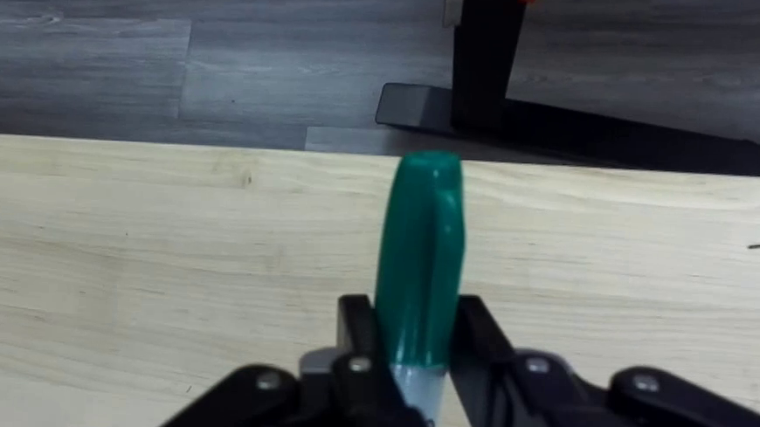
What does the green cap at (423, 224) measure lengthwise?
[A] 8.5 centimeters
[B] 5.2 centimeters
B
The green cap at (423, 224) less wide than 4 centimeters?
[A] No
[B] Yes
B
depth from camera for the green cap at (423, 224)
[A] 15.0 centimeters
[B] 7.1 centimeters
A
